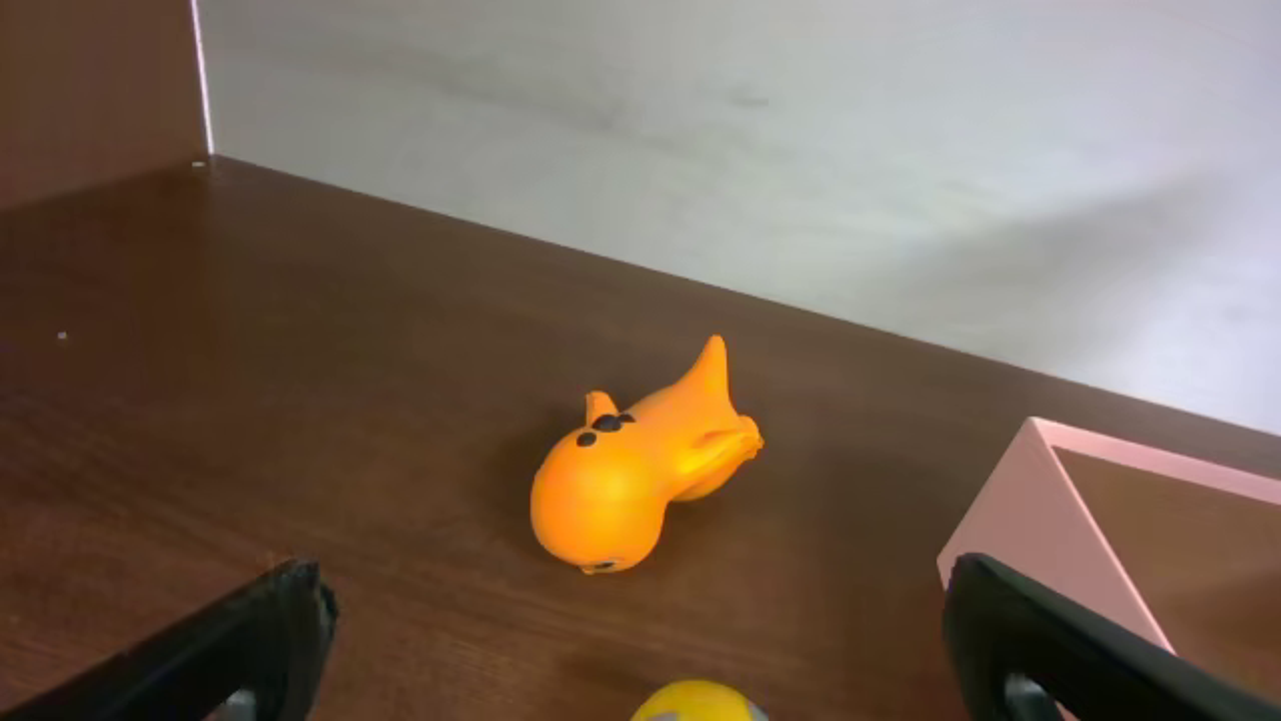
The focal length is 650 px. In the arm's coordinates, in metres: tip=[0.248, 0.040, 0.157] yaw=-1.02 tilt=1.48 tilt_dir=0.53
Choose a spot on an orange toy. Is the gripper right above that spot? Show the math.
Orange toy: at (651, 457)
Where the gripper would land: below the image
Gap right in the image ≈ 0.028 m
Gap up in the image ≈ 0.167 m
Image right, in the arm's axes = (cos(yaw), sin(yaw)) = (cos(-1.02), sin(-1.02)) = (0.523, -0.852)
Image up, in the arm's axes = (-sin(yaw), cos(yaw)) = (0.852, 0.523)
Move = gap right × image right + gap up × image up = 0.028 × (0.523, -0.852) + 0.167 × (0.852, 0.523) = (0.157, 0.063) m
New position = tip + move = (0.248, 0.040) + (0.157, 0.063) = (0.405, 0.103) m
Length of the move = √(0.157² + 0.063²) = 0.169 m
Lined up (within 0.02 m)? 0.169 ≥ 0.02, so no
